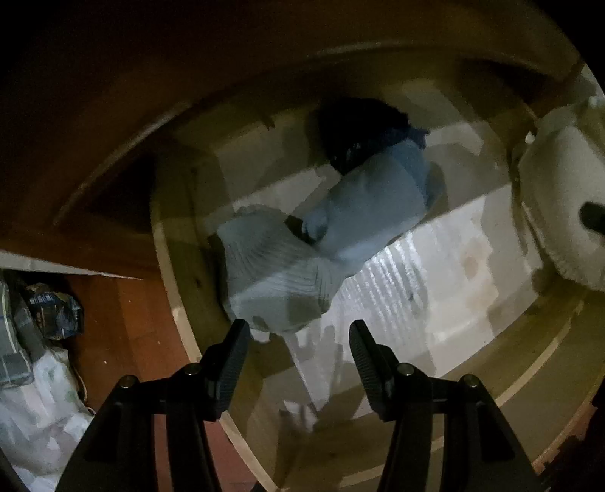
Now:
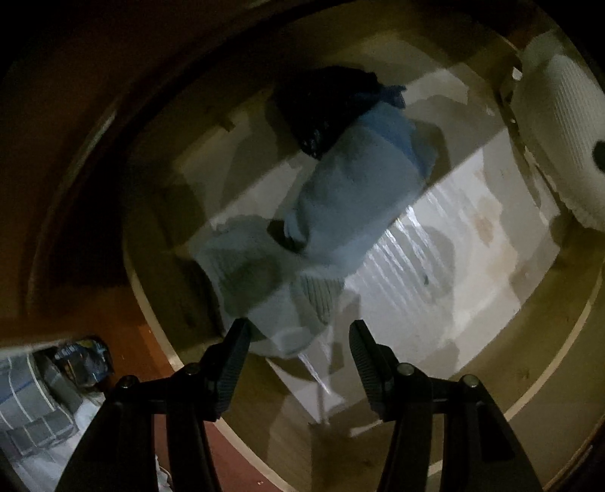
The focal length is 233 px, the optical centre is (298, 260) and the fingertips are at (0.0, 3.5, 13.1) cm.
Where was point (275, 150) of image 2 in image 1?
[305, 157]
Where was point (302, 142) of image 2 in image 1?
[332, 156]
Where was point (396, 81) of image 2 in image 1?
[423, 125]
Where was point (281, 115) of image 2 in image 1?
[318, 130]
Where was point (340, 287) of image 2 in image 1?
[338, 286]
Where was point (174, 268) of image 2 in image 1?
[193, 235]
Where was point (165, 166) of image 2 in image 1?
[202, 147]
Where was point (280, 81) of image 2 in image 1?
[324, 100]
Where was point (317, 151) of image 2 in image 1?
[344, 167]
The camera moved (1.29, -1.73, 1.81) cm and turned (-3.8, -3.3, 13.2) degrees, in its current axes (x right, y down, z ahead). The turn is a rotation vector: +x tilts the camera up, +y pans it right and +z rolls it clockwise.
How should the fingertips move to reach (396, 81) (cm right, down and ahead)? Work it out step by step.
Match in image 1: (423, 125)
Lens distortion: too large to triangulate
Depth ≈ 14.5 cm
Right of the camera ≈ 8.5 cm
Down from the camera ≈ -15.7 cm
Offset = (right, down, depth) − fingertips = (8.5, -15.7, 14.5) − (0.0, 3.5, 13.1) = (8.5, -19.2, 1.4) cm
Between the fingers? no
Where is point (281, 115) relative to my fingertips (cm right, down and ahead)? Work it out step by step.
Match in image 1: (318, 130)
Lens distortion: large, but it mostly cancels out here
Corrected for the turn = (318, 130) rotated by (3.8, 3.3, -13.2) degrees = (299, 106)
Shift in x = 299 − 281 = 18 px
Pixels from centre = 299 − 298 = 1 px
Depth = (focal length × move right − pixels from centre × move ahead) ÷ shift = (233 × 1.29 − 1 × 1.81) ÷ 18 = (300.57 − 1.81) ÷ 18 = 298.76 ÷ 18 = 16.6 cm
Right of the camera ≈ -1.4 cm
Down from the camera ≈ -12.1 cm
Offset = (right, down, depth) − fingertips = (-1.4, -12.1, 16.6) − (0.0, 3.5, 13.1) = (-1.4, -15.6, 3.5) cm
Between the fingers? no
